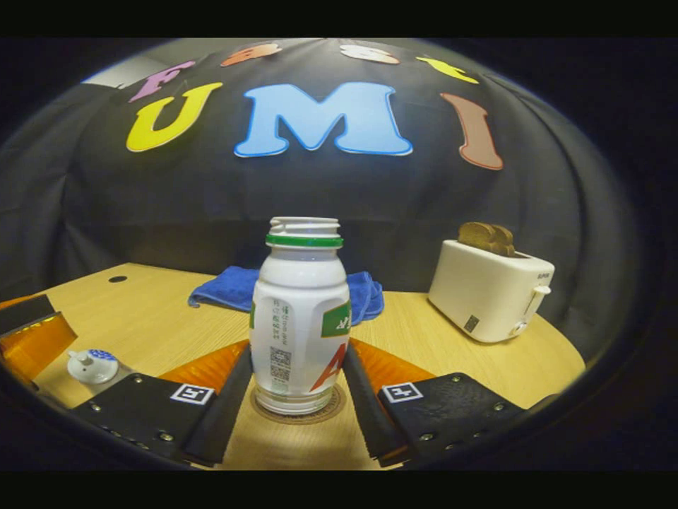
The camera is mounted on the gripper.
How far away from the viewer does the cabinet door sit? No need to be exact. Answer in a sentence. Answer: No cabinet door in view, so I can't say.
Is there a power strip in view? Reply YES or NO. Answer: NO
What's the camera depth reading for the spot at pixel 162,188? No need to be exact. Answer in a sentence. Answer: The spot at pixel 162,188 lies at roughly 43 cm from the camera.
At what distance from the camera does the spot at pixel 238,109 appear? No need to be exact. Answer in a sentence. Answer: In camera coordinates, the spot at pixel 238,109 has a depth of 39 cm.
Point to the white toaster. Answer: 489,294
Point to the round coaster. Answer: 330,412
